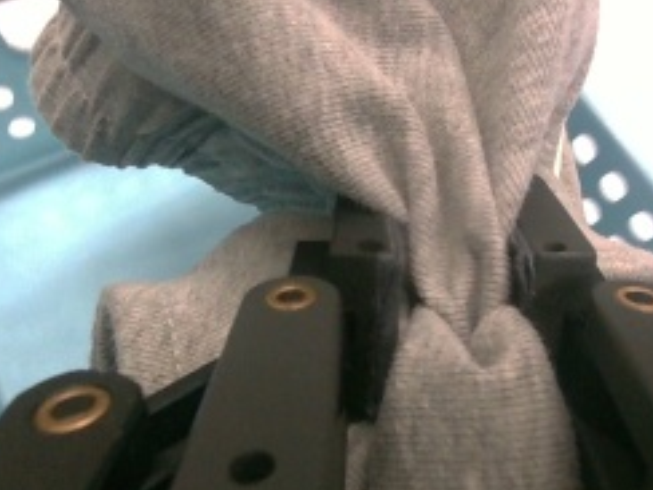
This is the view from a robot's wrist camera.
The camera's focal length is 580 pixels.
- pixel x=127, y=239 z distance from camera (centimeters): 23.2
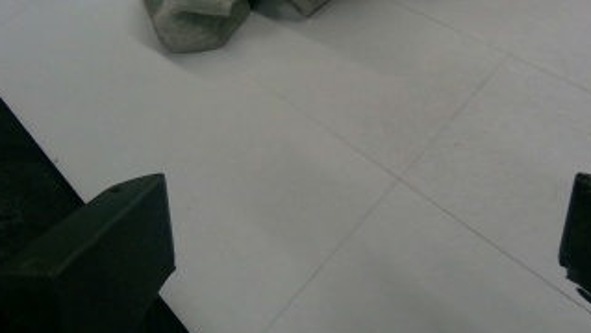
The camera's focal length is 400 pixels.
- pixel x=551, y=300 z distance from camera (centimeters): 14.5
